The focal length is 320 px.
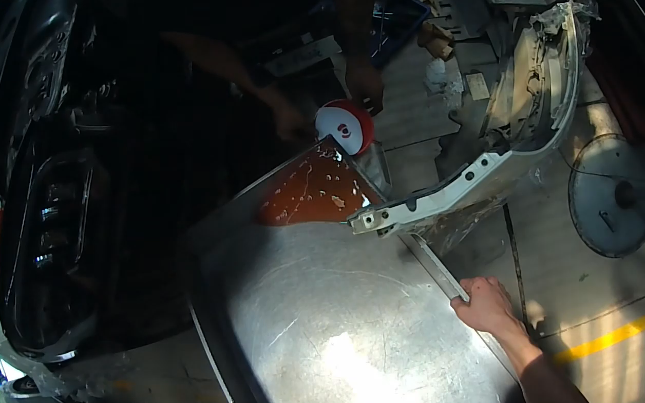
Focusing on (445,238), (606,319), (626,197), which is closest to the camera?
(445,238)

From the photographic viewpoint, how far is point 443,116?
102.3cm

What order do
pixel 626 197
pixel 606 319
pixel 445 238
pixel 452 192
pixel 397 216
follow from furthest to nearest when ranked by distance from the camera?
pixel 606 319
pixel 626 197
pixel 445 238
pixel 397 216
pixel 452 192

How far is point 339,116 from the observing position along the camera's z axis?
80.9 cm

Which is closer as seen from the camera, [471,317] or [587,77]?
[471,317]

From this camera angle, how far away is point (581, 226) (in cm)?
83.5

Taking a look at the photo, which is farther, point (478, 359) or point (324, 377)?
point (324, 377)

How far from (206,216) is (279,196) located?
19.6 centimetres

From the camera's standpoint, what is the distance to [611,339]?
2.451 feet

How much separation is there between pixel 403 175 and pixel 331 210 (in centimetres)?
48.3

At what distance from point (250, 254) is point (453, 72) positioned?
0.908 meters

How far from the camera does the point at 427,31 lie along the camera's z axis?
982 millimetres

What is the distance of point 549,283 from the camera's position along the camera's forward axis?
88.6cm

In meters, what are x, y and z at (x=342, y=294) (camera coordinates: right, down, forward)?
(0.037, 0.188, 0.620)

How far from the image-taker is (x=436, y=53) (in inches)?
40.14

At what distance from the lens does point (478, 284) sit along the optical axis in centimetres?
41.5

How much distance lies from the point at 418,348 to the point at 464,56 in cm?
98.4

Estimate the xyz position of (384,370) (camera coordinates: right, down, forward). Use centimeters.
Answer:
(10.6, 31.2, 51.8)

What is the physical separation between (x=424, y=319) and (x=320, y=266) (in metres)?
0.246

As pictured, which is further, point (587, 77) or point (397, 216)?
point (587, 77)

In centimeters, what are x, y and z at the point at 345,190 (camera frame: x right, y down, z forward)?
(5.2, -2.5, 70.1)

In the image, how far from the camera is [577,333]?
824 mm

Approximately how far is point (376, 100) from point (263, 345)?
0.607 metres
